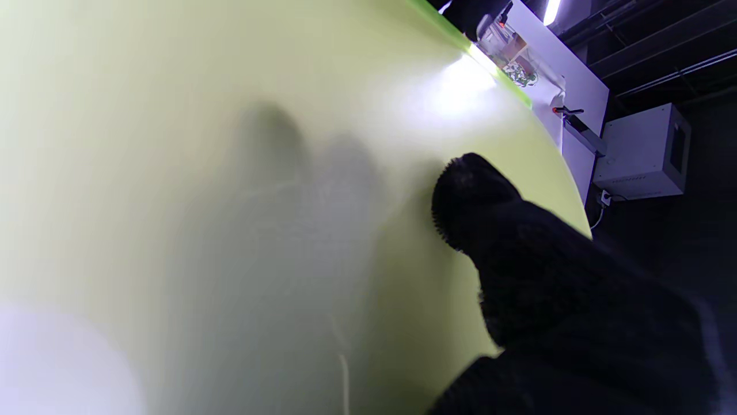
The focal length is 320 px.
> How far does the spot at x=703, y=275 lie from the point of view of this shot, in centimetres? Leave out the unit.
170.9
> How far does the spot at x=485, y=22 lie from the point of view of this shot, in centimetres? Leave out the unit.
21.0
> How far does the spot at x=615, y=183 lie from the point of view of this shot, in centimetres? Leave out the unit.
222.2
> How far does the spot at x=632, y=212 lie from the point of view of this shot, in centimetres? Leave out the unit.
217.3
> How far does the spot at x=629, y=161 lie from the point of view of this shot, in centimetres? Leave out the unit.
212.8
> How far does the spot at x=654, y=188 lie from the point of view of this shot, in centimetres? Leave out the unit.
208.0
